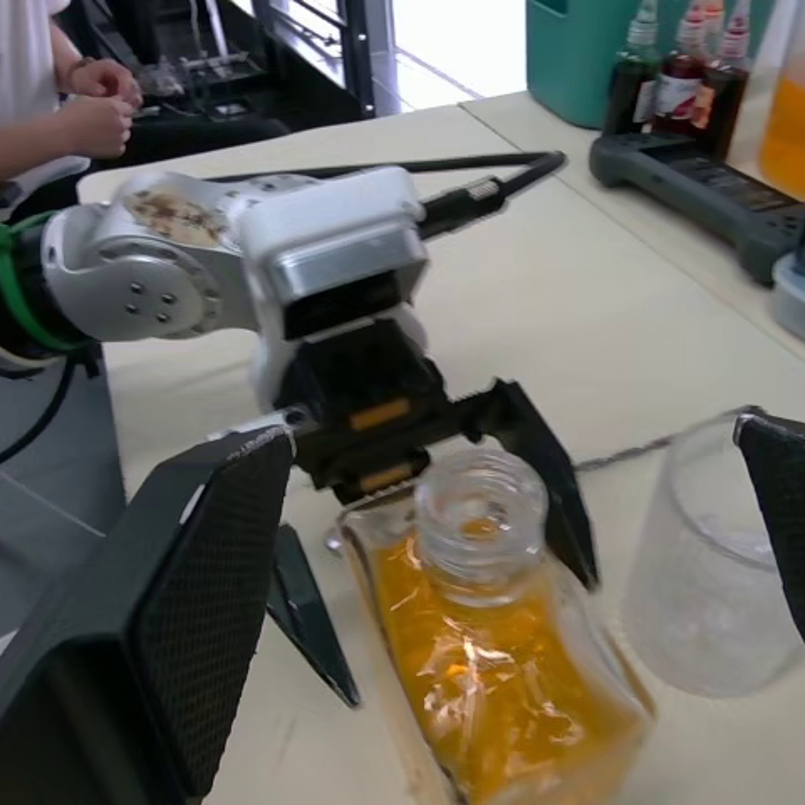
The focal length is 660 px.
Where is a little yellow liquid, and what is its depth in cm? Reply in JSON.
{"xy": [508, 713], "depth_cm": 15.6}
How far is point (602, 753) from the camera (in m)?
0.157
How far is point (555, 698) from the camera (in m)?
0.158
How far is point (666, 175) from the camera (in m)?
0.510
